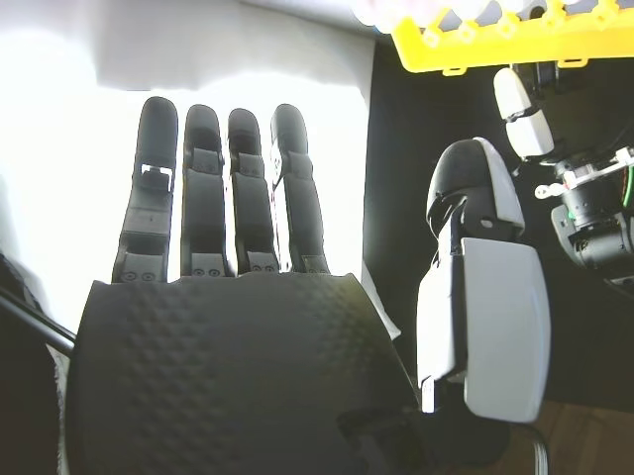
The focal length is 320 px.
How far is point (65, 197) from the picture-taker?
356 millimetres

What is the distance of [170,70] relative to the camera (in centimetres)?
39.1

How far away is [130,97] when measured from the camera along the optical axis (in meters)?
0.372

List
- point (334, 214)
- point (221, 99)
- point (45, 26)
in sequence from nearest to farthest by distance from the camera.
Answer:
point (45, 26)
point (221, 99)
point (334, 214)

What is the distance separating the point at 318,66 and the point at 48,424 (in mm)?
689

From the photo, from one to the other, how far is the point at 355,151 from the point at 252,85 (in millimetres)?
224

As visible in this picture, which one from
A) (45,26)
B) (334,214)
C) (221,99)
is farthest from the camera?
(334,214)

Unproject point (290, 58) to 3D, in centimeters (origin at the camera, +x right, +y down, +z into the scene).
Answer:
(-4.6, -29.5, 48.5)

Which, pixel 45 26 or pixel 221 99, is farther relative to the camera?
pixel 221 99

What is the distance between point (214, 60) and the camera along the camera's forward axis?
1.377 feet

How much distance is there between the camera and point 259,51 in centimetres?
45.3

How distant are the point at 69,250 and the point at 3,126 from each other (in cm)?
14.6

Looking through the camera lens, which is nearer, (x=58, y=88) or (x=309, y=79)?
(x=58, y=88)

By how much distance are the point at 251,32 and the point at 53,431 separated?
2.151 feet

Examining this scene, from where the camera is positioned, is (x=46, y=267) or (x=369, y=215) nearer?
(x=46, y=267)

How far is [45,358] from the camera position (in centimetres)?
42.4

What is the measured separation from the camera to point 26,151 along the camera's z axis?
12.84 inches

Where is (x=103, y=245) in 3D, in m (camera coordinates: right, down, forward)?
(-0.273, -0.001, 0.387)

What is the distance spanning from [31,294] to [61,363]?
0.473ft

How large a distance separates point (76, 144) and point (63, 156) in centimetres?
1.9

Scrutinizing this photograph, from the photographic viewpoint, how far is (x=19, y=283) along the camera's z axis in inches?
14.33

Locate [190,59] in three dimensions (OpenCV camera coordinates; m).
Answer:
(-0.170, -0.245, 0.402)

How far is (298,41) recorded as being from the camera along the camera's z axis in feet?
1.595
